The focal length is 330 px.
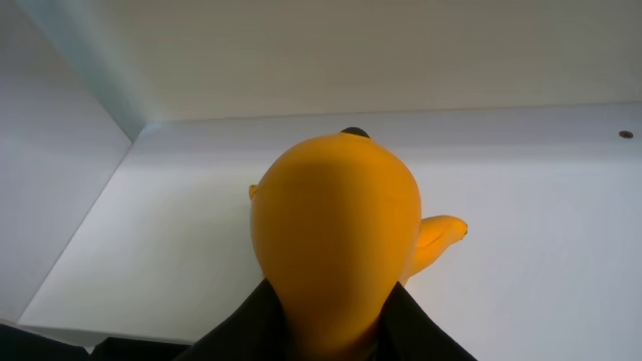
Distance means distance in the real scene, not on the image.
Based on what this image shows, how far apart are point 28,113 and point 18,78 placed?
23 mm

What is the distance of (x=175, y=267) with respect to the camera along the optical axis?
0.223 m

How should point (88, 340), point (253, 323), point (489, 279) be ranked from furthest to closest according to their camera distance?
point (88, 340), point (489, 279), point (253, 323)

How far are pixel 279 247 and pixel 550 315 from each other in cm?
16.8

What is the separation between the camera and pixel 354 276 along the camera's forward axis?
0.077 meters

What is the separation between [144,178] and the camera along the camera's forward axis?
0.284 meters

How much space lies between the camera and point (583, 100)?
262 mm

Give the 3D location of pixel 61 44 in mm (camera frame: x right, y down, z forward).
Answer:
(-192, -104, 245)

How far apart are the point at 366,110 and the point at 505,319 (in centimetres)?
19.2

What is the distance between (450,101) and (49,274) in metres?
0.340

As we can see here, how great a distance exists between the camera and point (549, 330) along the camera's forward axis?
6.53 inches

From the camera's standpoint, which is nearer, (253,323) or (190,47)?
(253,323)

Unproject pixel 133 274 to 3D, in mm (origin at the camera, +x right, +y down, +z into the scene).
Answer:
(-125, 65, 224)

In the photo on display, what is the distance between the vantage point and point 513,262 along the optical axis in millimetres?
191

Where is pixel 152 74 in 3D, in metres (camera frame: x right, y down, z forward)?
(-0.144, -0.096, 0.290)

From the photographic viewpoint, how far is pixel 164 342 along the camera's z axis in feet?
0.640

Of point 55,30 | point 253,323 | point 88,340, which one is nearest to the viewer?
point 253,323

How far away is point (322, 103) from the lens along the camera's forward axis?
0.967ft

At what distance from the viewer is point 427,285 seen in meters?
0.190

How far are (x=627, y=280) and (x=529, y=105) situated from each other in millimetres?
152

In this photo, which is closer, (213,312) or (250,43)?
(213,312)

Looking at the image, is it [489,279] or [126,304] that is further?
[126,304]

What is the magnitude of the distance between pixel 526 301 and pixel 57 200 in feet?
1.054
